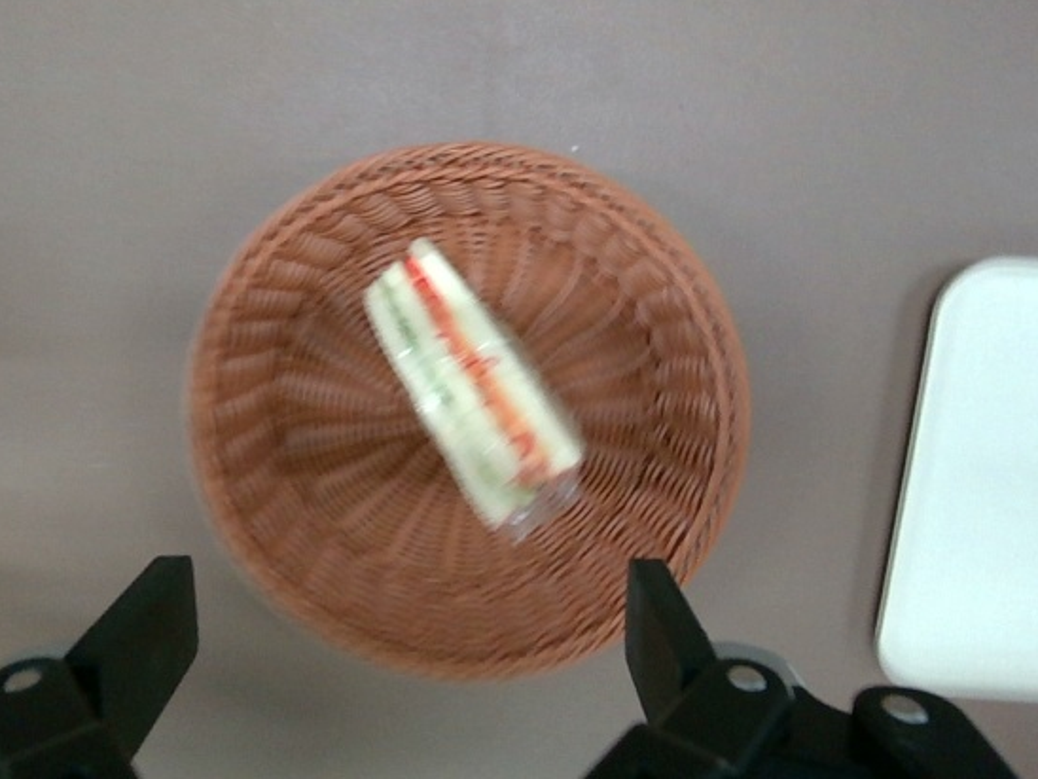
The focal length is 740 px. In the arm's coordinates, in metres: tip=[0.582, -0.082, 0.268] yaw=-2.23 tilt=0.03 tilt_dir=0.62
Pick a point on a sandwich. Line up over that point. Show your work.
Sandwich: pixel (468, 387)
Where the gripper would land: (454, 390)
Gap right in the image ≈ 0.007 m
Gap up in the image ≈ 0.002 m
Image right, in the arm's axes = (cos(yaw), sin(yaw)) = (cos(-2.23), sin(-2.23)) = (-0.612, -0.790)
Image up, in the arm's axes = (-sin(yaw), cos(yaw)) = (0.790, -0.612)
Move = gap right × image right + gap up × image up = 0.007 × (-0.612, -0.790) + 0.002 × (0.790, -0.612) = (-0.003, -0.007) m
New position = tip + move = (0.582, -0.082) + (-0.003, -0.007) = (0.579, -0.089) m
Distance to move = √((-0.003)² + (-0.007)²) = 0.008 m
Lined up to begin with (within 0.02 m)? 0.008 < 0.02, so yes
